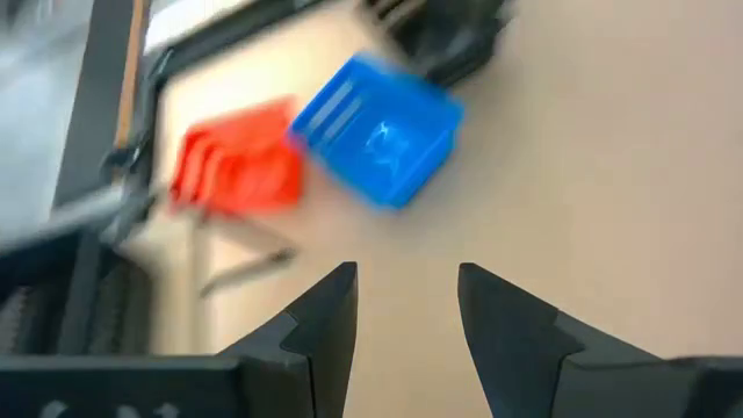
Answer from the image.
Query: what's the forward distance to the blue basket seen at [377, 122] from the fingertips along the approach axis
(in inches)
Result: Approx. 13.6 inches
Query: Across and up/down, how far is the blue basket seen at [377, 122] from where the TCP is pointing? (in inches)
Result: 0.3 inches left / 0.2 inches up
